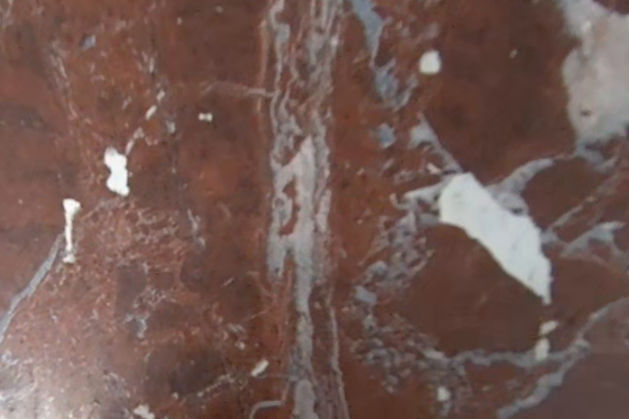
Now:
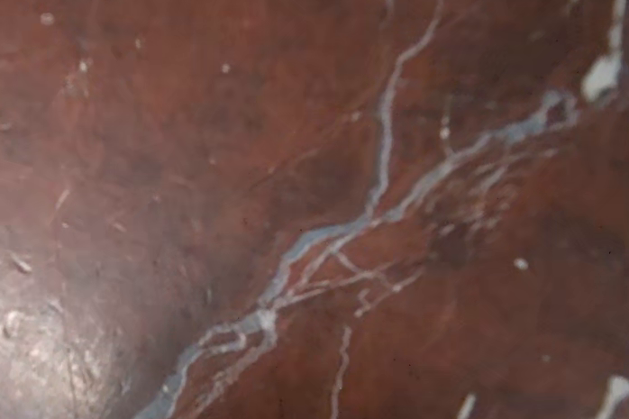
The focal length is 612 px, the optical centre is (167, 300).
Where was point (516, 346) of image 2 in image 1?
[1, 199]
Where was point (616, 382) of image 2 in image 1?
[67, 203]
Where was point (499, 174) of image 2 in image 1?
out of view
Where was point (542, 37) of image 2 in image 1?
out of view
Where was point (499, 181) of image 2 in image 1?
out of view
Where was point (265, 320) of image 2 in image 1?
out of view
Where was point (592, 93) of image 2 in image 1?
out of view
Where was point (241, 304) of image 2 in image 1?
out of view
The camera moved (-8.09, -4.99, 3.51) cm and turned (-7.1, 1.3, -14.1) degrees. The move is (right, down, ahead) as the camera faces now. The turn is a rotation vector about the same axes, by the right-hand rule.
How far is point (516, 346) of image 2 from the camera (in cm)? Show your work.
In image 1: (1, 199)
Lens distortion: small
With the camera's turn undone = (1, 199) rotated by (7.1, -1.3, 14.1) degrees = (21, 78)
Parallax in x = 21 - 516 = -495 px
Pixels from centre = 21 - 167 = -146 px
Depth = (focal length * move right - pixels from centre * move ahead) / parallax = (612 * (-8.09) - (-146) * 3.51) / (-495) = (-4951.08 - (-512.46)) / (-495) = -4438.62 / (-495) = 9.0 cm
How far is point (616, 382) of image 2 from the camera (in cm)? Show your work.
In image 1: (67, 203)
Lens distortion: small
With the camera's turn undone = (67, 203) rotated by (7.1, -1.3, 14.1) degrees = (87, 99)
Parallax in x = 87 - 616 = -529 px
Pixels from centre = 87 - 167 = -80 px
Depth = (focal length * move right - pixels from centre * move ahead) / parallax = (612 * (-8.09) - (-80) * 3.51) / (-529) = (-4951.08 - (-280.8)) / (-529) = -4670.28 / (-529) = 8.8 cm
